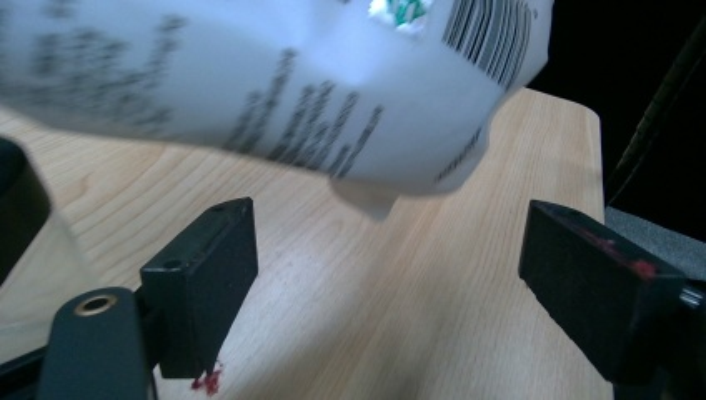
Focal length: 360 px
Check which of the surface at x=293, y=370 and the surface at x=213, y=132 is farther from the camera.
Options: the surface at x=293, y=370 | the surface at x=213, y=132
the surface at x=293, y=370
Where along the depth axis is the pouch seen at x=275, y=82, counting from the camera?
Options: 6.4 cm | 3.8 cm | 17.9 cm | 10.7 cm
6.4 cm
Tell me the distance from the camera to the surface at x=260, y=260.
Options: 29.2 cm | 16.6 cm
16.6 cm
